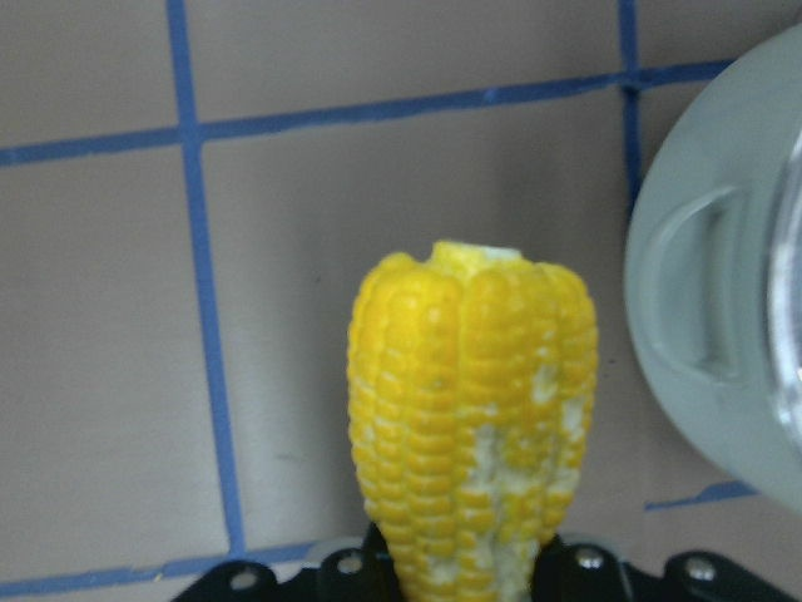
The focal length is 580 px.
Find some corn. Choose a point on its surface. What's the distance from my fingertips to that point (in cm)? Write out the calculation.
Where the fingertips would meet: pixel (449, 511), depth ≈ 16.0 cm
Corn: pixel (471, 341), depth ≈ 10.6 cm
Ahead = object depth − fingertip depth = 10.6 − 16.0 = -5.4 cm
Right of the fingertips ≈ 0.0 cm
Down from the fingertips ≈ -5.0 cm
Total distance = √(ahead² + right² + down²) = √((-5.4)² + 0.0² + (-5.0)²) = 7.4 cm
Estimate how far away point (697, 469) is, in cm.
34.0
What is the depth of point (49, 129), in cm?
31.7
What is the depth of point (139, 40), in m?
0.315
